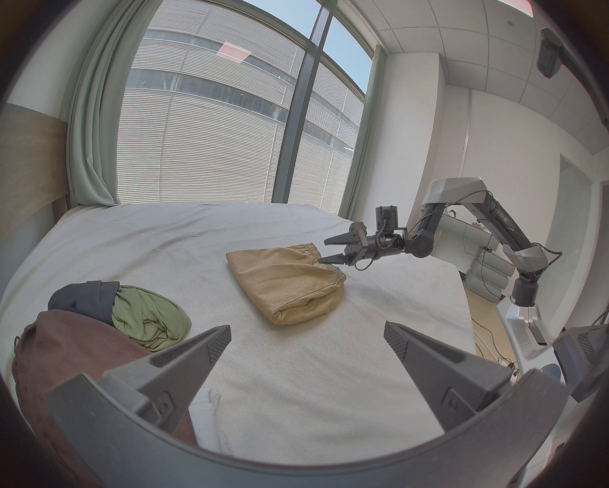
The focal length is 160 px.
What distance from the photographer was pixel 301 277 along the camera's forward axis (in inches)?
14.19

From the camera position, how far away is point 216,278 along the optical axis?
1.126 ft

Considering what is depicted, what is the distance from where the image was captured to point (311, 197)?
5.833 ft

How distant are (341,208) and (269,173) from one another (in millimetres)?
1046

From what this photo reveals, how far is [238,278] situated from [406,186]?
2055mm

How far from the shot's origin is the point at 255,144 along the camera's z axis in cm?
120.3

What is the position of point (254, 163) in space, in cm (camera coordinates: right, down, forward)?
(-42.3, -68.6, 128.2)

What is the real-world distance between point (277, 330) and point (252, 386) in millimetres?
105

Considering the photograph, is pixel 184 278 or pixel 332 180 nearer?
pixel 184 278

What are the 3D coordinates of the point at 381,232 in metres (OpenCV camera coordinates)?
(0.185, -0.028, 0.373)

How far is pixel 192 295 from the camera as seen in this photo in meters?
0.278

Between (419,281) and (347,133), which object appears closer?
(419,281)

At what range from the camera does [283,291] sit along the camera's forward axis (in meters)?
0.302

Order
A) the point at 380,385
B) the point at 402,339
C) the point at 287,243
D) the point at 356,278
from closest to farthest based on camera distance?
the point at 402,339
the point at 380,385
the point at 356,278
the point at 287,243

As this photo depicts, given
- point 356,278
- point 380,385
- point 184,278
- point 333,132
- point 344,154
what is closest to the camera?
point 380,385

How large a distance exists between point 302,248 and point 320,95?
170.8 cm

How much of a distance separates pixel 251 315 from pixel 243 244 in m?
0.308

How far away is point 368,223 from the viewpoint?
204.2 centimetres

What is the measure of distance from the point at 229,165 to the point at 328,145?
1.079m

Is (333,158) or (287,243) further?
(333,158)

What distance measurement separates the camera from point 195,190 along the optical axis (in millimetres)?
1017

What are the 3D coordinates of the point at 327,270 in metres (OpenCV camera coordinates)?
(0.056, 0.064, 0.391)

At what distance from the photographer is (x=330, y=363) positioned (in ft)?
0.738
